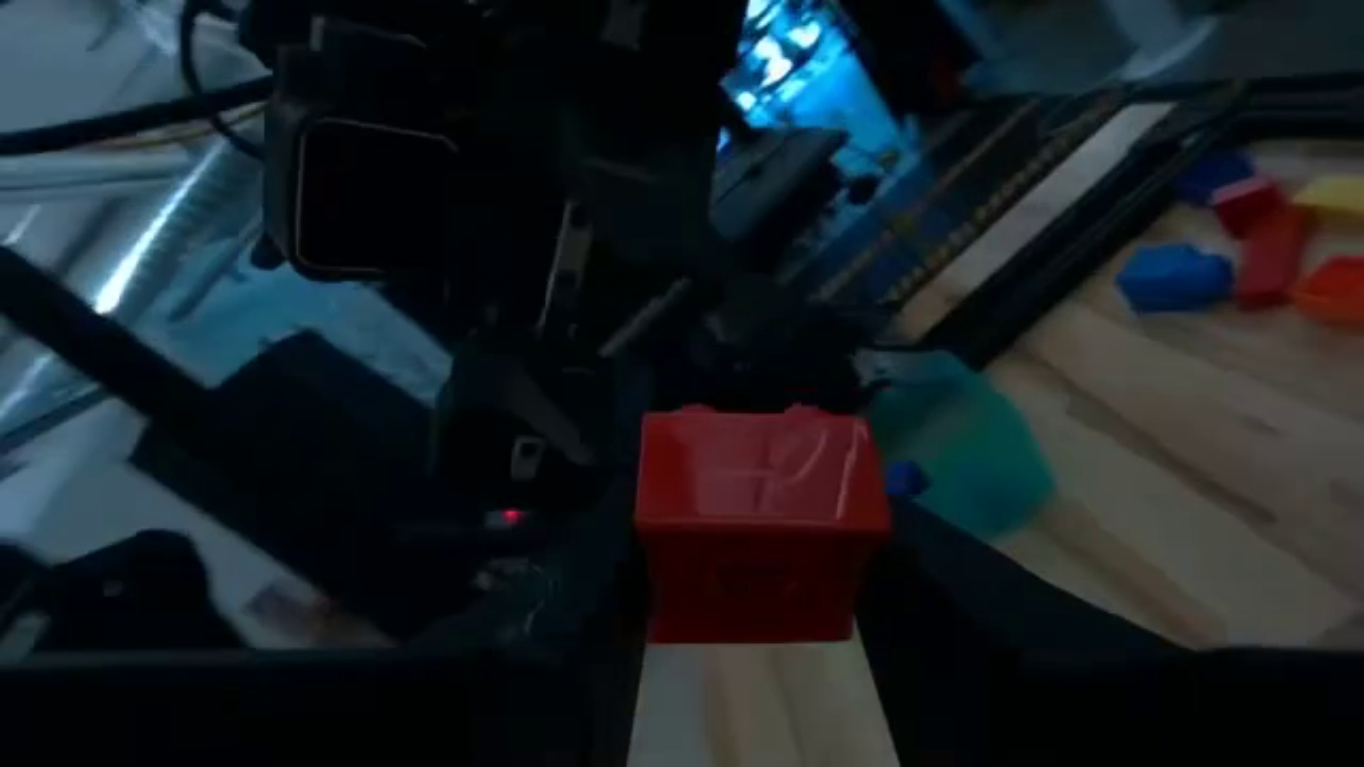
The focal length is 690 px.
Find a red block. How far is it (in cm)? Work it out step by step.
Pixel: (761, 518)
Edge pixels: (636, 525), (889, 525)
Size in pixels = 889 - 636 = 253 px
Physical size ≈ 3.2 cm
Depth = focal length * physical size / size in pixels = 690 * 3.2 / 253 = 8.7 cm
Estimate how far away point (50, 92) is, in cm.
300.9
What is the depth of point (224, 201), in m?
4.083
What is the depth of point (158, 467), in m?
3.109
